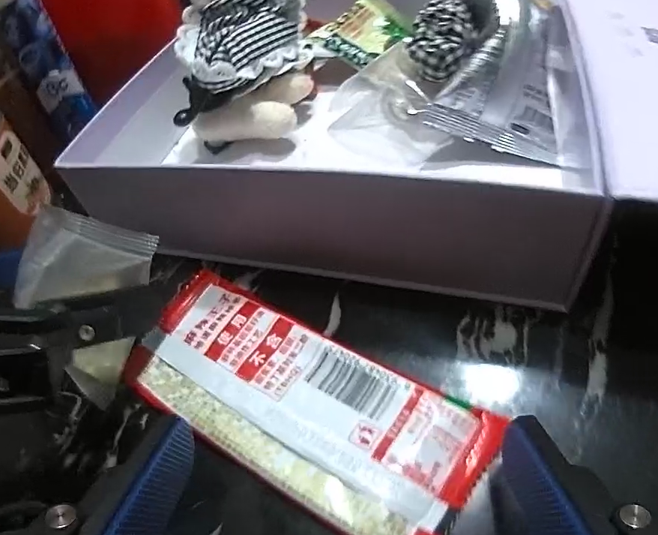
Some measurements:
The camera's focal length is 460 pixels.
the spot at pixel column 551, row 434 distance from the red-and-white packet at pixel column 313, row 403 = 8cm
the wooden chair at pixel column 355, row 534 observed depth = Not in view
